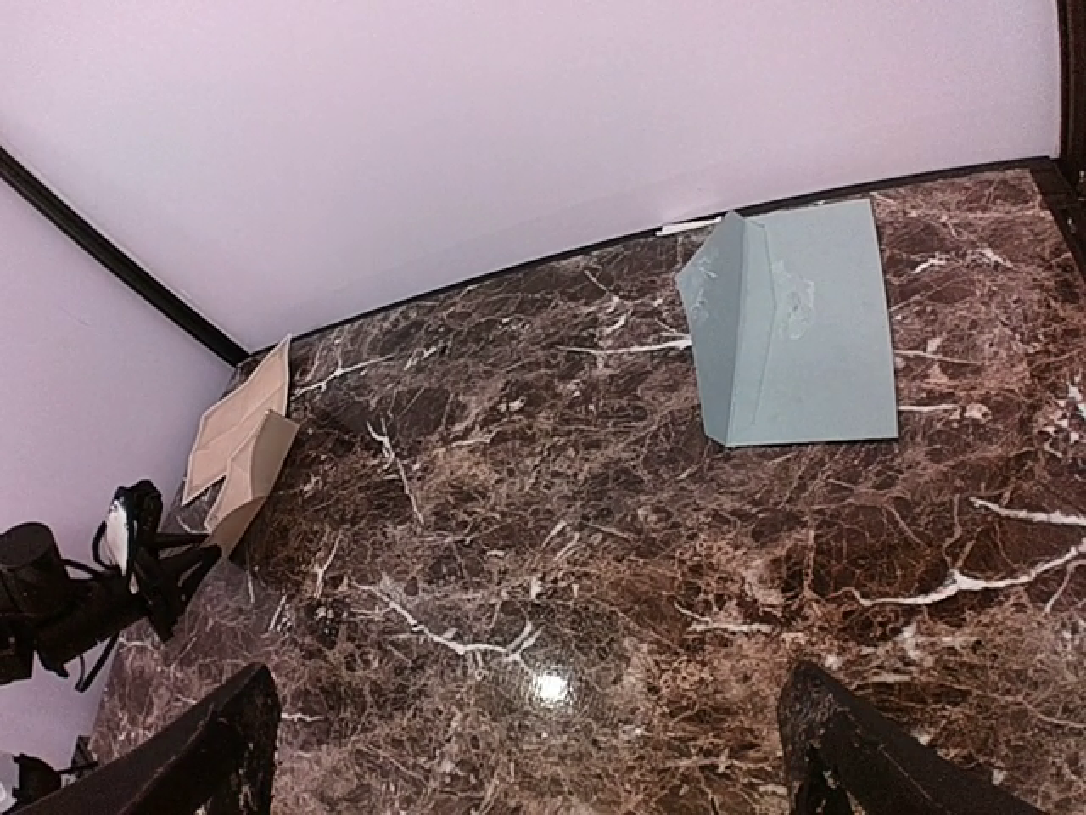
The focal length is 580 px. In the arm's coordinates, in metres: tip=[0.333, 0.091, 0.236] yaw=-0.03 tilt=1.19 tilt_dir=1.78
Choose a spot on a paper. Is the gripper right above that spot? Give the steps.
Paper: at (783, 292)
Going straight down, the gripper lands at: (756, 752)
Offset right in the picture ≈ 0.085 m
Offset up in the picture ≈ 0.293 m
Picture right, in the arm's axes = (cos(yaw), sin(yaw)) = (cos(-0.03), sin(-0.03)) = (1.000, -0.030)
Picture up, in the arm's axes = (-sin(yaw), cos(yaw)) = (0.030, 1.000)
Move = offset right × picture right + offset up × picture up = 0.085 × (1.000, -0.030) + 0.293 × (0.030, 1.000) = (0.094, 0.290) m
Target = tip + move = (0.333, 0.091) + (0.094, 0.290) = (0.427, 0.381) m
Length of the move = √(0.094² + 0.290²) = 0.305 m
Lined up (within 0.02 m)? 0.305 ≥ 0.02, so no
